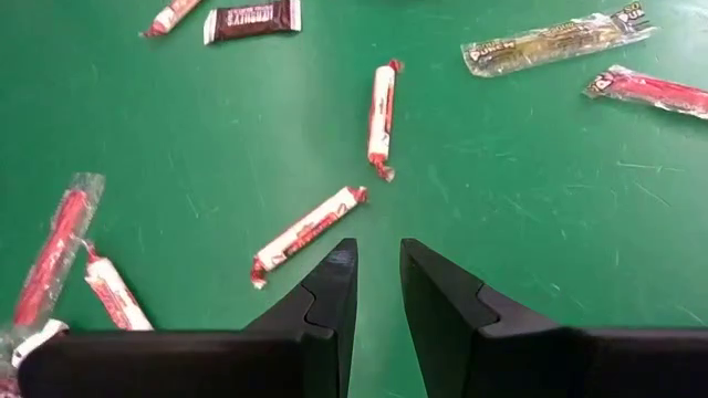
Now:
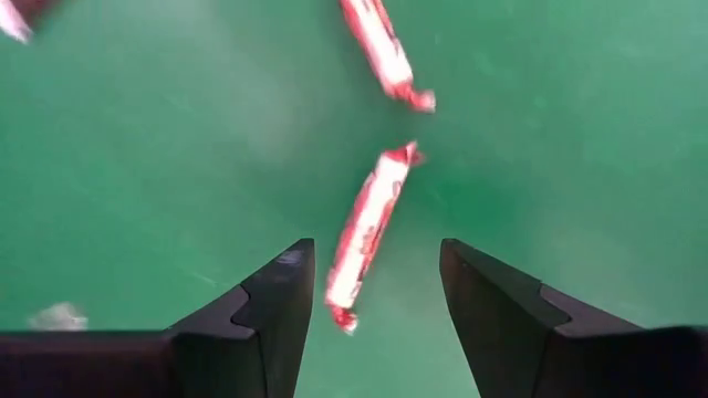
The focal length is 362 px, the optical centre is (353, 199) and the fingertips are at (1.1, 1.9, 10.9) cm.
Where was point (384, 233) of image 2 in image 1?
[321, 233]
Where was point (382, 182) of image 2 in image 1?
[335, 199]
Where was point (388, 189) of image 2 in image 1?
[335, 206]
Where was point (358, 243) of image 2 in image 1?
[298, 228]
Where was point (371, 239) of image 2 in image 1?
[308, 229]
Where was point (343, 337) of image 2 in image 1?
[248, 290]
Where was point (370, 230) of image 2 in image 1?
[310, 223]
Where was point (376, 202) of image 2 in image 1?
[323, 210]
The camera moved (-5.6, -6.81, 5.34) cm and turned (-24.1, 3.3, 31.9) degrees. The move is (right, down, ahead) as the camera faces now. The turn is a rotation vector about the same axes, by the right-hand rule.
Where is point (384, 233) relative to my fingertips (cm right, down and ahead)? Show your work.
In image 1: (321, 233)
Lens distortion: small
With the camera's turn undone = (321, 233) rotated by (24.1, -3.3, -31.9) degrees = (280, 103)
Disparity in y = 103 - 233 = -130 px
Pixels from centre = 103 - 199 = -96 px
Depth = (focal length × move down - pixels from centre × move ahead) / disparity = (362 × (-6.81) - (-96) × 5.34) / (-130) = (-2465.22 - (-512.64)) / (-130) = -1952.58 / (-130) = 15.0 cm
Right of the camera = (x - centre x) × depth / focal length = (384 - 353) × 15.0 / 362 = 1.3 cm
Down from the camera = (y - centre y) × depth / focal length = (233 - 199) × 15.0 / 362 = 1.4 cm
From the fingertips = (right, down, depth) - fingertips = (1.3, 1.4, 15.0) - (1.1, 1.9, 10.9) = (0.2, -0.5, 4.1) cm
Between the fingers? no
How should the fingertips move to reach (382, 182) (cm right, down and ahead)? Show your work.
In image 1: (335, 199)
Lens distortion: small
With the camera's turn undone = (335, 199) rotated by (24.1, -3.3, -31.9) degrees = (271, 62)
Disparity in y = 62 - 182 = -120 px
Pixels from centre = 62 - 199 = -137 px
Depth = (focal length × move down - pixels from centre × move ahead) / disparity = (362 × (-6.81) - (-137) × 5.34) / (-120) = (-2465.22 - (-731.58)) / (-120) = -1733.64 / (-120) = 14.4 cm
Right of the camera = (x - centre x) × depth / focal length = (382 - 353) × 14.4 / 362 = 1.2 cm
Down from the camera = (y - centre y) × depth / focal length = (182 - 199) × 14.4 / 362 = -0.7 cm
From the fingertips = (right, down, depth) - fingertips = (1.2, -0.7, 14.4) - (1.1, 1.9, 10.9) = (0.1, -2.6, 3.5) cm
Between the fingers? no
